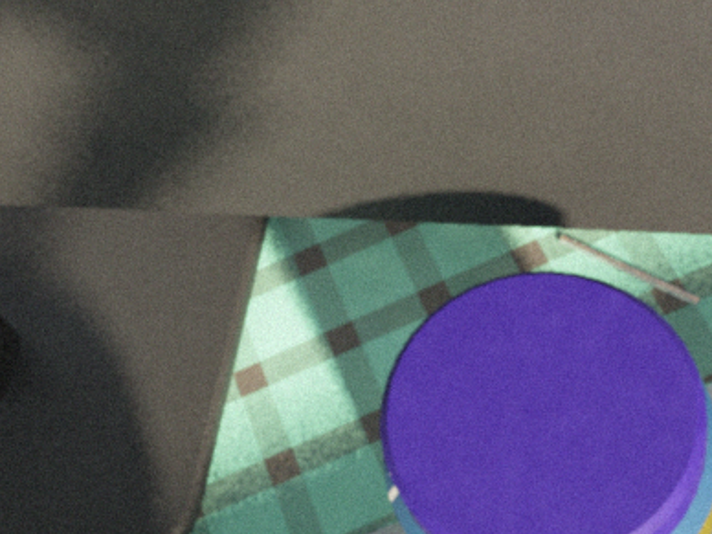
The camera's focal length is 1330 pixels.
1. Of the jar located at (x=562, y=490) and point (x=55, y=129), which is a longer way from the camera? Tell me briefly.
Point (x=55, y=129) is deeper.
2. Who's farther from the camera here, point (x=57, y=492) or the monitor located at (x=182, y=21)? Tell me briefly.
It would be point (x=57, y=492).
3. What's the range from the camera to point (x=334, y=76)? Tell me briefly.
I'd estimate 310 millimeters.
4. Distance from camera to point (x=481, y=233) minus distance to point (x=424, y=118): what is it? Tell me briefly.
164 millimeters farther.
5. Please give distance of point (x=164, y=399) from point (x=55, y=129). Tell me briefly.
Close to 141 millimeters.
6. how far apart point (x=193, y=373) and point (x=481, y=233)
Tell me briefly.
The distance is about 115 millimeters.
7. Give the 3D distance separating the monitor located at (x=182, y=21) and the jar located at (x=562, y=490). Tell me briefly.
Around 133 millimeters, point to point.
8. Along the viewing direction, how far away is point (x=193, y=373)? Tell me briefly.
Roughly 470 millimeters from the viewpoint.
